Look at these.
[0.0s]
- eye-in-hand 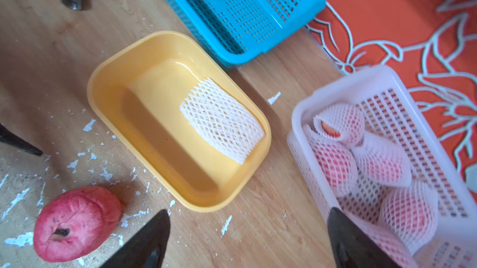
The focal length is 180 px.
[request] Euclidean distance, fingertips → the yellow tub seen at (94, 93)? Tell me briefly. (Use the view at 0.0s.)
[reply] Estimated at 25.4 cm.
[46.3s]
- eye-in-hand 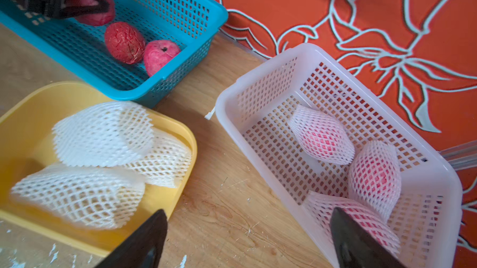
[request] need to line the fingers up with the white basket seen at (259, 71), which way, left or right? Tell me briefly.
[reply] Easy: right.
